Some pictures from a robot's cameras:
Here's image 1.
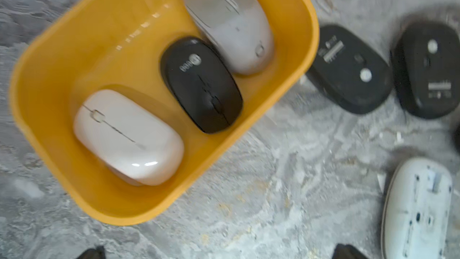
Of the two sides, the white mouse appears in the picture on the left.
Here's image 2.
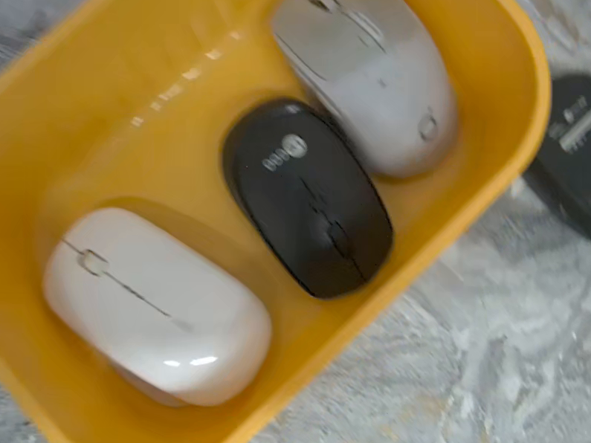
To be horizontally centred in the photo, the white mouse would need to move right.
